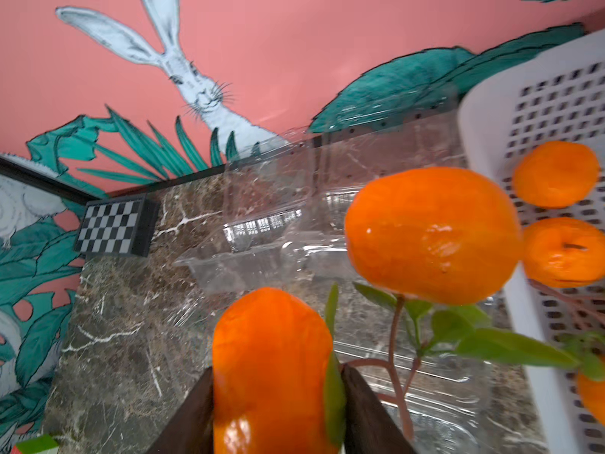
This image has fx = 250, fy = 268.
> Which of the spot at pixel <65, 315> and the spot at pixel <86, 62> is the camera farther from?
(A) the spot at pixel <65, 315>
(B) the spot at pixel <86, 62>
A
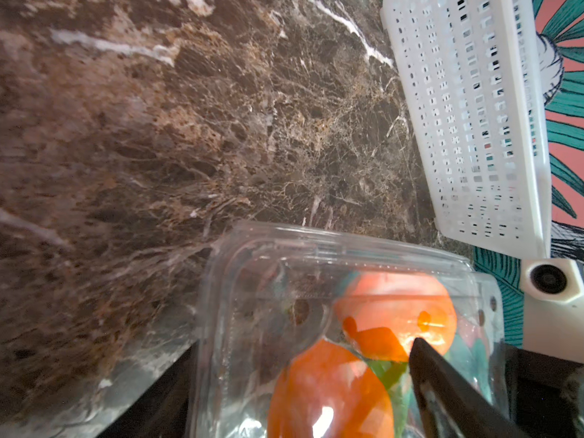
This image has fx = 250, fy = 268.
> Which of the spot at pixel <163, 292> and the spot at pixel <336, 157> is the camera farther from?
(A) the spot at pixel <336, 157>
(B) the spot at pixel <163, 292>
A
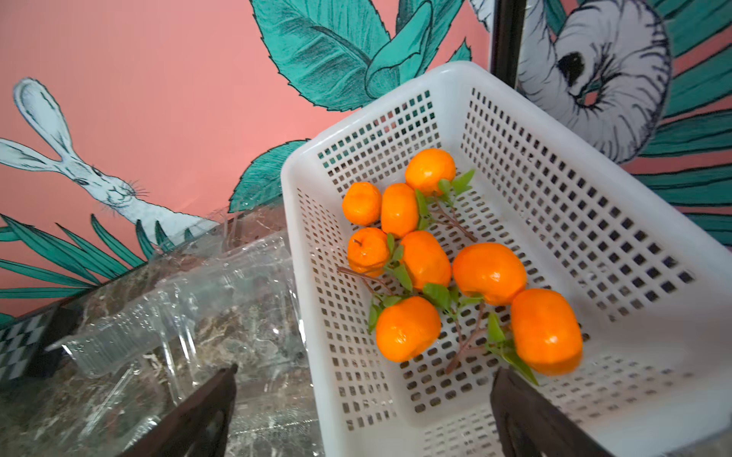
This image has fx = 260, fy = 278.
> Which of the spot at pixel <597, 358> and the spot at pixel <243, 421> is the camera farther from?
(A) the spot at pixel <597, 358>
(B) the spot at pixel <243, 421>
B
